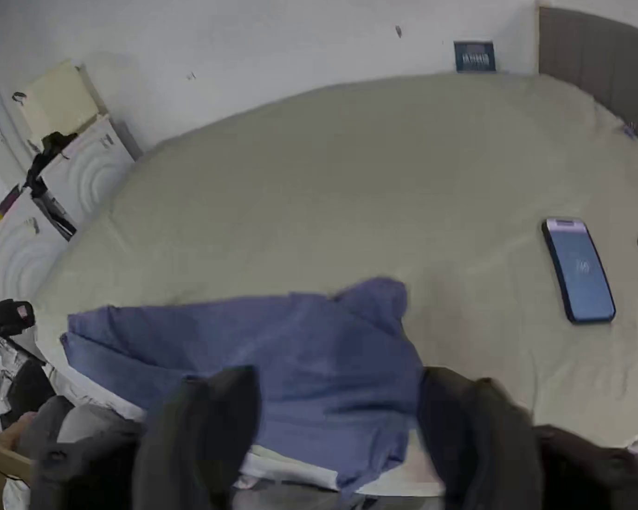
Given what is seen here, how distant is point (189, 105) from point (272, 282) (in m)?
1.31

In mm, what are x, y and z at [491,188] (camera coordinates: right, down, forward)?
(260, -101, 334)

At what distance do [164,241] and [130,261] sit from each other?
11.1cm

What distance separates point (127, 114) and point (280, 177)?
1481 mm

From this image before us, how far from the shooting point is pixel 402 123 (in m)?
0.54

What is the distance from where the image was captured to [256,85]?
1045 mm

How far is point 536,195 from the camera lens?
296 millimetres

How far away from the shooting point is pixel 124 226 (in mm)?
651

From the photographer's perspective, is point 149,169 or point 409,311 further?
point 149,169

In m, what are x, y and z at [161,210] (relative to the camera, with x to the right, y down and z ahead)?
(-0.416, -0.116, 0.614)

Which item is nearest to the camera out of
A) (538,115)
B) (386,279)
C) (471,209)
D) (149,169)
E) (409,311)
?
(409,311)

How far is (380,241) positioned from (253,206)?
25.8 centimetres

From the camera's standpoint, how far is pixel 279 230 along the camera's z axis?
409mm

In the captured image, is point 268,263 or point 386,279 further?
point 268,263

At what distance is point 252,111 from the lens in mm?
1040

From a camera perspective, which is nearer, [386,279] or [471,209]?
[386,279]

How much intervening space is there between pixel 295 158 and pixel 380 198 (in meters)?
0.25

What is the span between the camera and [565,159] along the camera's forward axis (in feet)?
1.02

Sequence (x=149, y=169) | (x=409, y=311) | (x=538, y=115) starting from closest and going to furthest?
(x=409, y=311) < (x=538, y=115) < (x=149, y=169)

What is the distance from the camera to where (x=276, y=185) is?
0.50 meters

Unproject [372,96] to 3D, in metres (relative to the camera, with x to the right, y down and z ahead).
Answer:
(0.164, -0.509, 0.735)

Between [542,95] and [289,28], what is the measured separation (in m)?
0.97

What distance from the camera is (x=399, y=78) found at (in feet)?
2.84
